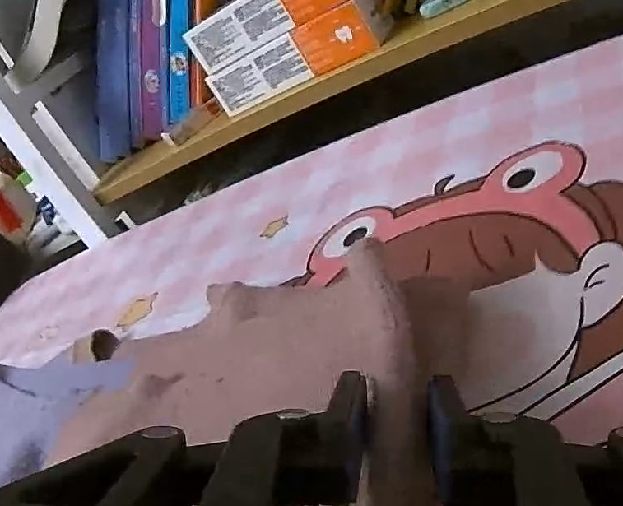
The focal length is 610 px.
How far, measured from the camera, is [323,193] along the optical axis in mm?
370

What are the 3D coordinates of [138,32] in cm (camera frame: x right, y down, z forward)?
(-16.7, -20.5, 53.9)

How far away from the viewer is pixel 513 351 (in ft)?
0.596

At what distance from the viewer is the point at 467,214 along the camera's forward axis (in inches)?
10.19

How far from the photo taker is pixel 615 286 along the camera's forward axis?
175mm

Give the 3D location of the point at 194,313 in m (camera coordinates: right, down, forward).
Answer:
(-0.066, 0.034, 0.341)

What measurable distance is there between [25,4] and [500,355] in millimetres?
632

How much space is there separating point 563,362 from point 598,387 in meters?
0.016

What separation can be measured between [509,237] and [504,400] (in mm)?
80

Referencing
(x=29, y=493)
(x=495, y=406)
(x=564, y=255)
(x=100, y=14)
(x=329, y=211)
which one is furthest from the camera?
(x=100, y=14)

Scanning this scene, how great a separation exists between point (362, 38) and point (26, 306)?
43.6cm

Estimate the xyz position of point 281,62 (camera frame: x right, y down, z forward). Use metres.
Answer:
(-0.024, -0.141, 0.445)

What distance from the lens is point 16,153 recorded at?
564mm

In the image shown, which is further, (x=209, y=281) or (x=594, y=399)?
(x=209, y=281)

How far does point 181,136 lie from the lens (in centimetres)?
52.8

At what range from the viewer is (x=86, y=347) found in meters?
0.359

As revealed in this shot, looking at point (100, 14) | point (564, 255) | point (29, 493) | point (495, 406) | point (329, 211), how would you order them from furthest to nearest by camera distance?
point (100, 14) → point (329, 211) → point (564, 255) → point (495, 406) → point (29, 493)

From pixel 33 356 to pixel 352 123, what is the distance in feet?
1.050

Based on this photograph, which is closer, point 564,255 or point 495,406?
point 495,406

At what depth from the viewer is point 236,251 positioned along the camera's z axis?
1.238ft

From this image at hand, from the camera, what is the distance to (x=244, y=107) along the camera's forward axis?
0.481 m

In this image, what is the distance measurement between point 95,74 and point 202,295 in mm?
383

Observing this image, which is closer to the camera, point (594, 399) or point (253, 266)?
point (594, 399)
